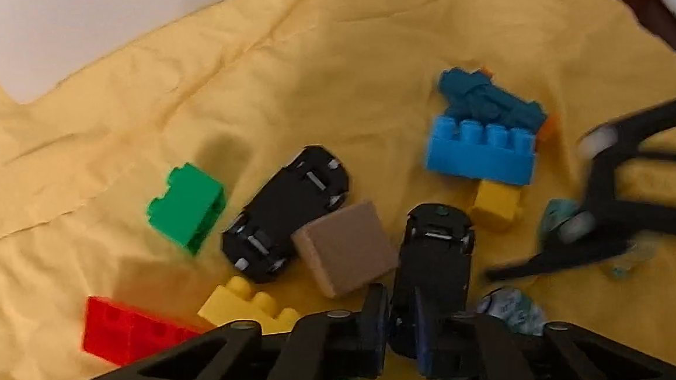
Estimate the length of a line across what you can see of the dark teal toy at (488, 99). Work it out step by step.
Physical span ≈ 5.6 cm
Opposite edges: (438, 90), (543, 109)
Apparent span = √((543 − 438)² + (109 − 90)²) = 107 px
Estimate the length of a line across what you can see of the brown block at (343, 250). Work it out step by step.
Physical span ≈ 3.2 cm
Opposite edges: (308, 269), (384, 229)
Apparent span = √((384 − 308)² + (269 − 229)²) = 86 px
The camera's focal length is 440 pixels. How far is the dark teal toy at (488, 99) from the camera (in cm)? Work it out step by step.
Distance = focal length × physical span / apparent span = 440 × 5.6 / 107 = 23.0 cm
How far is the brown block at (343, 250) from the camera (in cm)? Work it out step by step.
Distance = focal length × physical span / apparent span = 440 × 3.2 / 86 = 16.4 cm
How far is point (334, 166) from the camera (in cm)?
19.4
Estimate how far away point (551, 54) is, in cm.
24.6
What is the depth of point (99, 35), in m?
0.206
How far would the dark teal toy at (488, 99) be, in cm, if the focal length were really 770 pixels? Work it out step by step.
Distance = focal length × physical span / apparent span = 770 × 5.6 / 107 = 40.3 cm
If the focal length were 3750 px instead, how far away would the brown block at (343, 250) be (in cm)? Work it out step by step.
Distance = focal length × physical span / apparent span = 3750 × 3.2 / 86 = 139.5 cm
